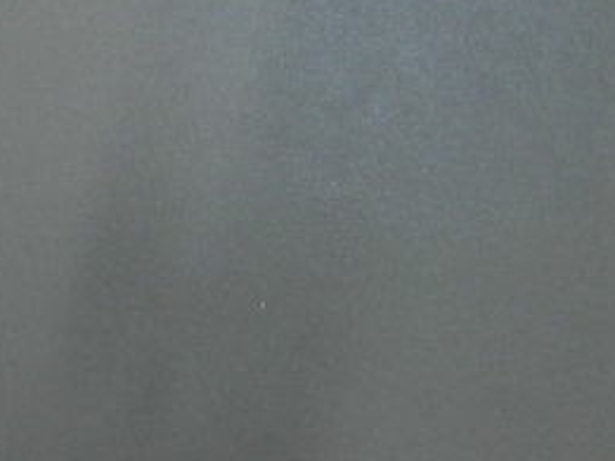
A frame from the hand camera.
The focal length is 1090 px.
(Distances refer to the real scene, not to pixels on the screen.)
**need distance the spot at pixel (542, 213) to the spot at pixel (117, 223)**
It comes to 14 centimeters.

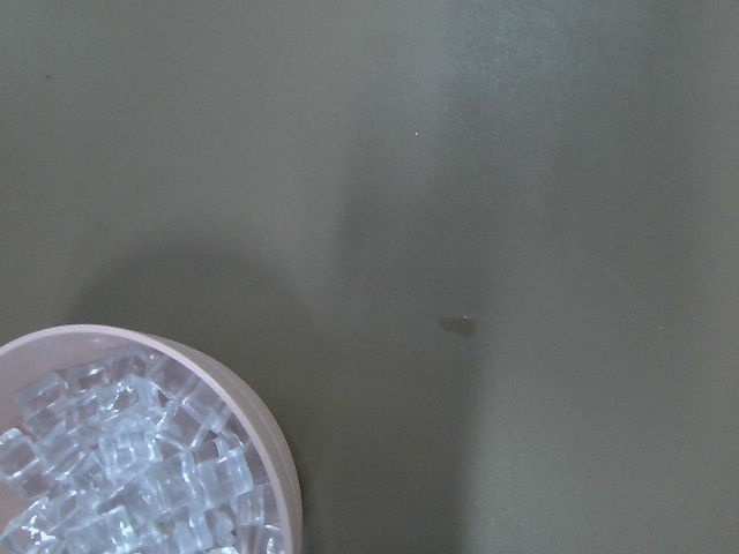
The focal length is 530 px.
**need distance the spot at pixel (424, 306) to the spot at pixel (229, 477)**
It comes to 14 centimeters.

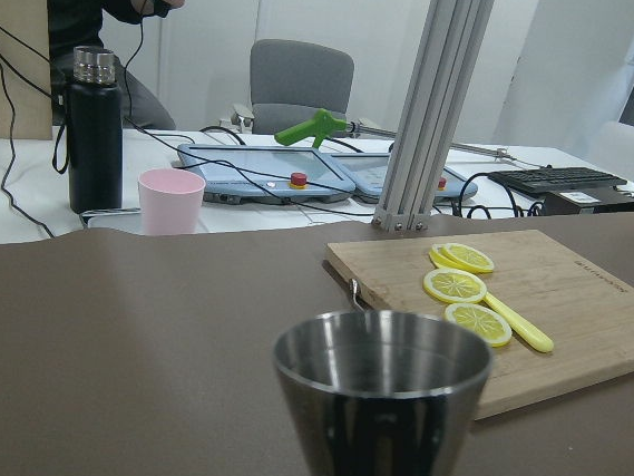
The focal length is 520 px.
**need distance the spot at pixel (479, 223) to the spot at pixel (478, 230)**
It comes to 3 centimeters.

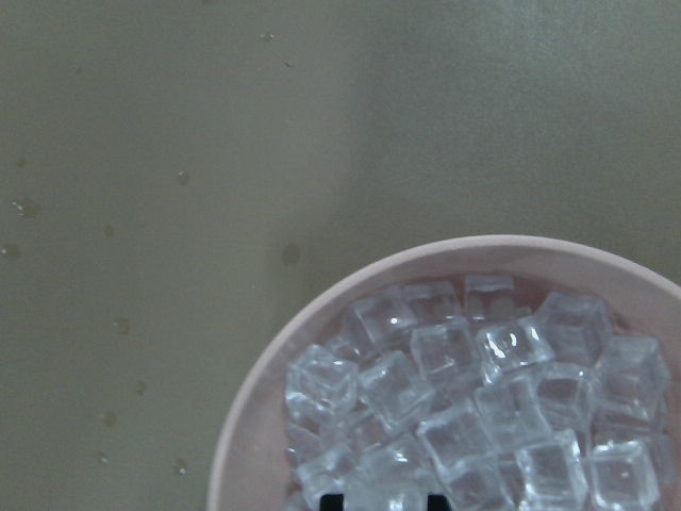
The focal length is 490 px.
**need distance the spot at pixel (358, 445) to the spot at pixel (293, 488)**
It comes to 4 centimeters.

